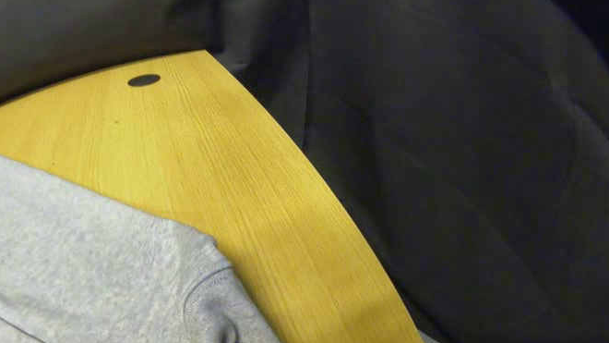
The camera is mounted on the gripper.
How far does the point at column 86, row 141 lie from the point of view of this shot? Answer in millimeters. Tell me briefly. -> From the viewpoint of this photo, the point at column 86, row 141 is 271 millimeters away.
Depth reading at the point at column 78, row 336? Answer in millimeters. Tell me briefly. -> The point at column 78, row 336 appears at a camera distance of 109 millimeters.
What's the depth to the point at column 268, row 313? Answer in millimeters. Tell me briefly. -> The point at column 268, row 313 lies at roughly 165 millimeters from the camera.
